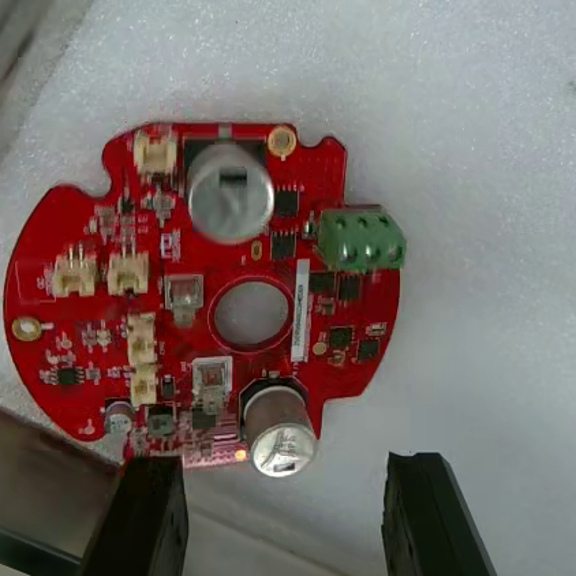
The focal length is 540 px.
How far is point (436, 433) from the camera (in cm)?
15.9
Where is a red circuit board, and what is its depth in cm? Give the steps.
Pixel: (90, 343)
Opposite edges: (6, 291), (397, 298)
Span in pixels = √((397 - 6)² + (298 - 291)²) = 391 px
True span ≈ 9.3 cm
Depth = focal length · true span / span in pixels = 540 · 9.3 / 391 = 12.8 cm
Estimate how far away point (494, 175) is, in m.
0.132
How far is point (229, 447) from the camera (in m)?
0.142
